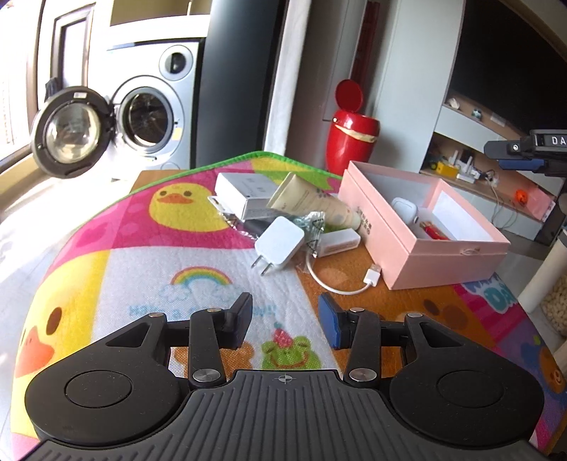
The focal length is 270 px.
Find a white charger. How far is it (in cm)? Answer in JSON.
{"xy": [282, 239], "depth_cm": 25.9}
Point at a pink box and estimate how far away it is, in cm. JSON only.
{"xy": [410, 261], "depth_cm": 24.5}
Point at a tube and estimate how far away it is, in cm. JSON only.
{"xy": [298, 197], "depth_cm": 27.8}
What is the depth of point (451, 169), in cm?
174.5
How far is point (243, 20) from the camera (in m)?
0.890
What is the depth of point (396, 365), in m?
0.185
